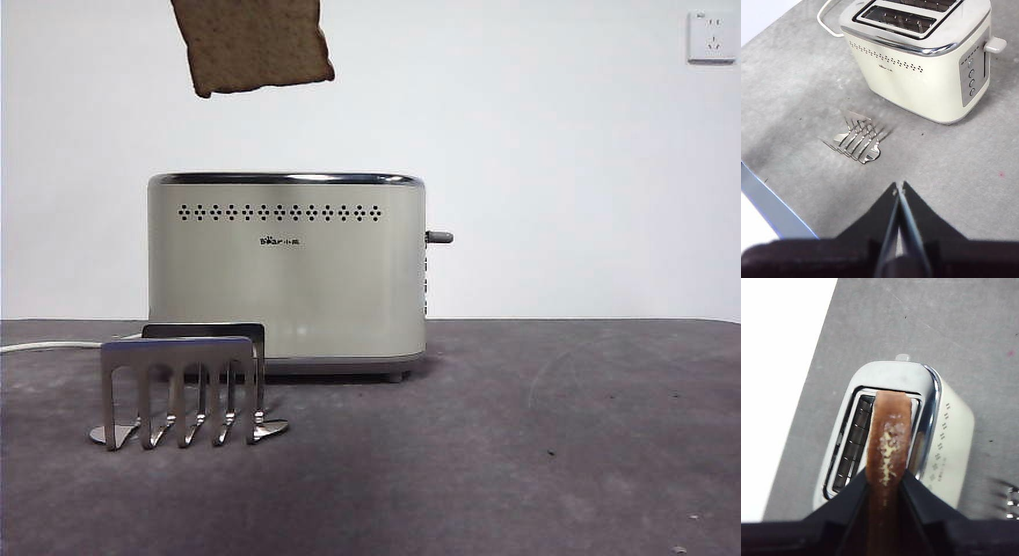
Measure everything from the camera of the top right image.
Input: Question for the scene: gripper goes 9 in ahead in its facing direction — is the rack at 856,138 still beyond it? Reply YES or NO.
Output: YES
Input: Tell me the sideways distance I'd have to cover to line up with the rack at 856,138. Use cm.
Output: That's 8.7 cm to the left.
